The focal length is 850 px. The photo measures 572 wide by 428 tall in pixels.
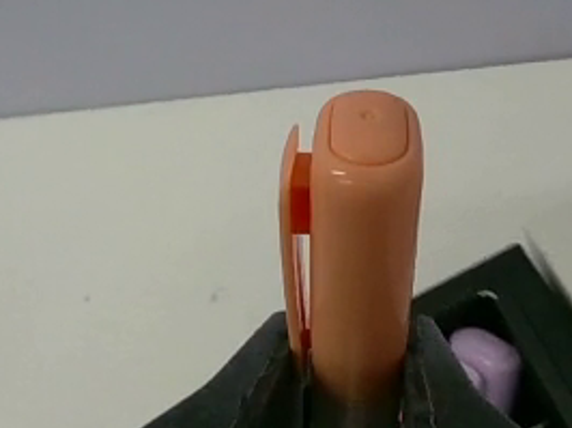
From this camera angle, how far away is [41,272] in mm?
513

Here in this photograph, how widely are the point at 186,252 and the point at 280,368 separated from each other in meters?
0.36

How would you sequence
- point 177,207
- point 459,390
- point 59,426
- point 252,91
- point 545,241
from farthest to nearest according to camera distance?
point 252,91
point 177,207
point 59,426
point 545,241
point 459,390

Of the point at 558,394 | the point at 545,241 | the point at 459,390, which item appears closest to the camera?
the point at 459,390

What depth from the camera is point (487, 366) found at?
23.5 cm

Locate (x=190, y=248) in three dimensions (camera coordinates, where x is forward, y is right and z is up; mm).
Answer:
(479, -52, -19)

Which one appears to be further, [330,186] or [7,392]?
[7,392]

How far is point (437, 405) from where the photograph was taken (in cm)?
10.0

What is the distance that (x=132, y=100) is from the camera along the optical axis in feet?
1.87

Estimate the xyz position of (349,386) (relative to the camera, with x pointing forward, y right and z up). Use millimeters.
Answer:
(129, 10, -26)

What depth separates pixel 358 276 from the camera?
116 mm

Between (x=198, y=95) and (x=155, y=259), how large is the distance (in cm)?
12.4

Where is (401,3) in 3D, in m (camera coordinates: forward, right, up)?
(0.450, 0.062, 0.113)

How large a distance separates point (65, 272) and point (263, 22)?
0.18m

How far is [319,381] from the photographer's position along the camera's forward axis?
131mm

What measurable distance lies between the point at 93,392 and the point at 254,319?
0.09 m

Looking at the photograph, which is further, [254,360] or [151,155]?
[151,155]

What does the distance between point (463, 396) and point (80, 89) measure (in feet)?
1.66

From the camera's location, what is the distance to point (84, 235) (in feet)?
1.70

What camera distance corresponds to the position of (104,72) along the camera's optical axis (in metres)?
0.55

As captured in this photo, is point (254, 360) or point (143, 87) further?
point (143, 87)

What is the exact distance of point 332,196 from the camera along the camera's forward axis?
0.11m
